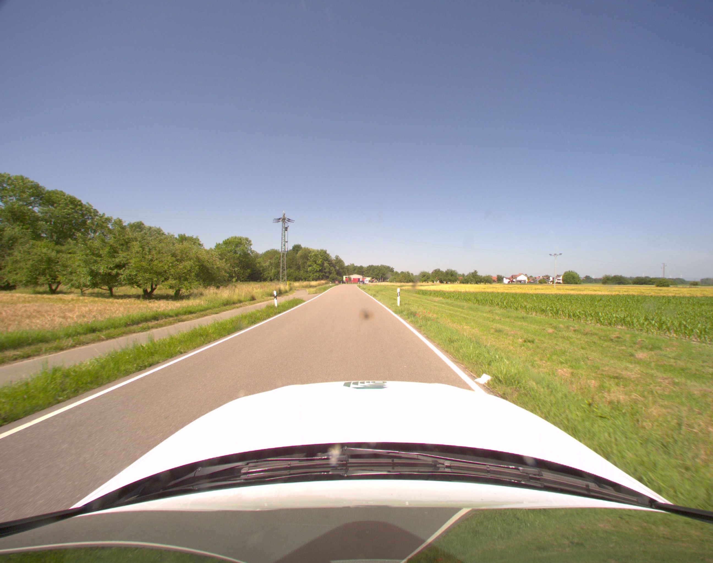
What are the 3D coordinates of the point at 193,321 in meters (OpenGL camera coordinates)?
(-7.63, -1.88, -12.13)

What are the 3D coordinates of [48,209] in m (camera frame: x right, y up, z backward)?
(-49.64, 10.99, -42.25)

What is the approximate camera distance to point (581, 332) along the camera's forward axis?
11.1m

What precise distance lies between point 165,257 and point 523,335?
2535 centimetres

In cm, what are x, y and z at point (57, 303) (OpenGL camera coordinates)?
(-1709, -133, -1499)

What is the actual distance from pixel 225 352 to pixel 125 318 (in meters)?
7.74

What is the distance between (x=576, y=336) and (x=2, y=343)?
17.5m

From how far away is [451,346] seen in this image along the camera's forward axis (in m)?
5.65

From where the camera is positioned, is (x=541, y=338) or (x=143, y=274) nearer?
(x=541, y=338)

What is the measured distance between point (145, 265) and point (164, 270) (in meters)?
1.22

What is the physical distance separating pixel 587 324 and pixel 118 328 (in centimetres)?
2009

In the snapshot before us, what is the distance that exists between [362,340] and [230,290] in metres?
19.5

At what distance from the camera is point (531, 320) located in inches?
574

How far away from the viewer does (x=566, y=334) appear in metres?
10.3

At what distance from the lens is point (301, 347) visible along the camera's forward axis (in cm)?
643

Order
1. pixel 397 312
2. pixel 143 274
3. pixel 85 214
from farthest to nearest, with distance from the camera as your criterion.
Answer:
1. pixel 85 214
2. pixel 143 274
3. pixel 397 312

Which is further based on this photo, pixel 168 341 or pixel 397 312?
pixel 397 312

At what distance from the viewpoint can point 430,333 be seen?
7.21 metres

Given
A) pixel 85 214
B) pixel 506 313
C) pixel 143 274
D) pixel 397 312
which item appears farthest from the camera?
pixel 85 214

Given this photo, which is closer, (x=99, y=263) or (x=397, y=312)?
(x=397, y=312)

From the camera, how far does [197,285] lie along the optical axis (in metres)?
21.7

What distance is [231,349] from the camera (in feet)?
20.5

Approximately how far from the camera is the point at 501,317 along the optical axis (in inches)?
602
